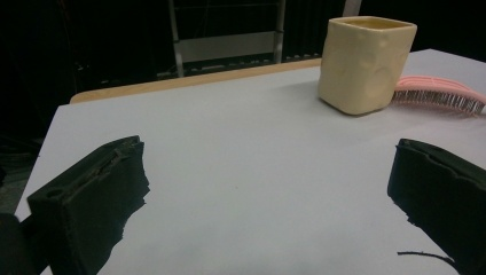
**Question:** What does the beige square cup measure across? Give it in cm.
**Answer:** 10.0

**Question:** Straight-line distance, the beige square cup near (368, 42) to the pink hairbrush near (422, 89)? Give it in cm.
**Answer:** 12.2

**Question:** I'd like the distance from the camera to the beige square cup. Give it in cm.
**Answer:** 27.8

